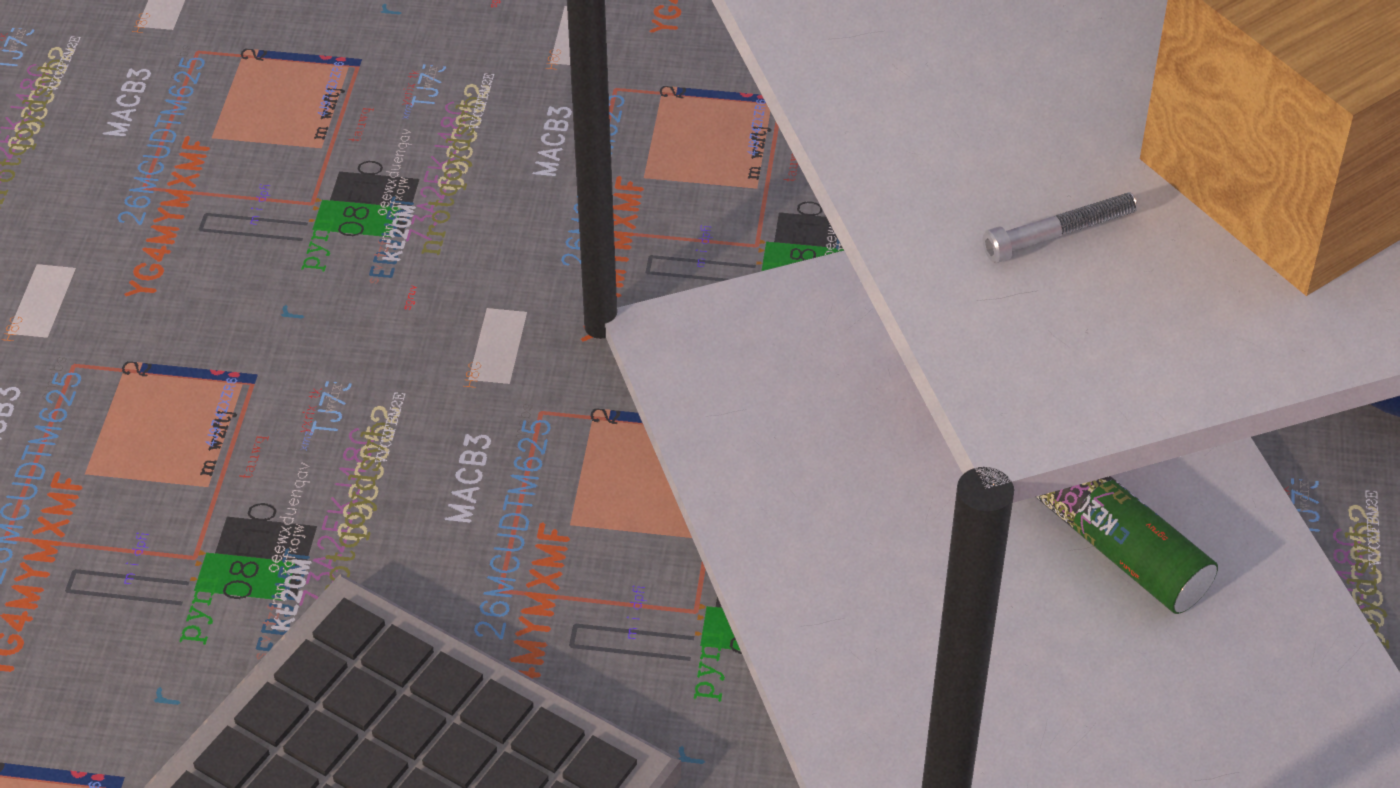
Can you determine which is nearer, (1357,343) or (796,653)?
(1357,343)

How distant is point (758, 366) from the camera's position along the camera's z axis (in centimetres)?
87.8

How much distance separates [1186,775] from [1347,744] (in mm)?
52

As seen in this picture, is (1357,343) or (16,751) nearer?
(1357,343)

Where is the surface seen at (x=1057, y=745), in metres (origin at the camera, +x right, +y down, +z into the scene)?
(0.109, 0.107, 0.776)

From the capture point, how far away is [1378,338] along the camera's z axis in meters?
0.556

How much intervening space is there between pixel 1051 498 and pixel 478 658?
19.2 cm

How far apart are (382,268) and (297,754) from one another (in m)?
0.219

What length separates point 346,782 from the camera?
2.483ft

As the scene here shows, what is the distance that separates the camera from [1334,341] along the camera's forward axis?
55.5 cm

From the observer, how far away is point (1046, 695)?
0.788 m

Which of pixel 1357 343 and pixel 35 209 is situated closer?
pixel 1357 343

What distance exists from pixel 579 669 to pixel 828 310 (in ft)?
0.556

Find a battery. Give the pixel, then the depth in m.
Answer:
(1136, 541), 0.803 m

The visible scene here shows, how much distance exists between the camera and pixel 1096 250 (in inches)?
22.59

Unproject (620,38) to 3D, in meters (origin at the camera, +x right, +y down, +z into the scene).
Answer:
(-0.031, -0.140, 1.001)

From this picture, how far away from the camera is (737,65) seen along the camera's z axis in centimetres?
99.0

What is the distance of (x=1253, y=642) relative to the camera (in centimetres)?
80.1
